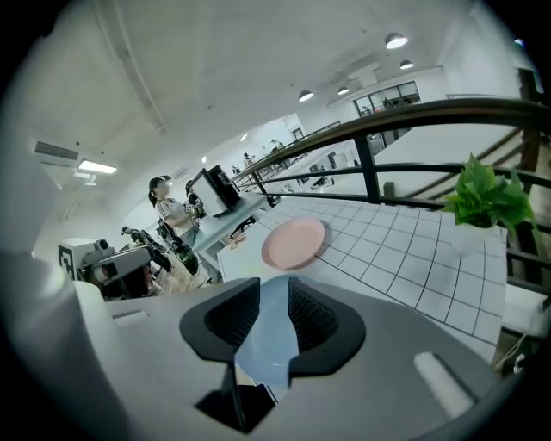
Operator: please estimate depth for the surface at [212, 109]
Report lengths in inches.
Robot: 116.9 inches
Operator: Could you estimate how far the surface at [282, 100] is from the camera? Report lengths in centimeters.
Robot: 387.2 centimeters
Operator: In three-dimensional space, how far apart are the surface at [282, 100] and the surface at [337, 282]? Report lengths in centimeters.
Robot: 567.2 centimeters
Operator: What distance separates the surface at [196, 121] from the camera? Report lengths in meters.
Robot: 2.913 meters
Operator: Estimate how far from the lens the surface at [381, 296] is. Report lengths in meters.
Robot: 0.195 meters
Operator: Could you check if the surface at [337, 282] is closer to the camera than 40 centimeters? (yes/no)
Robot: yes
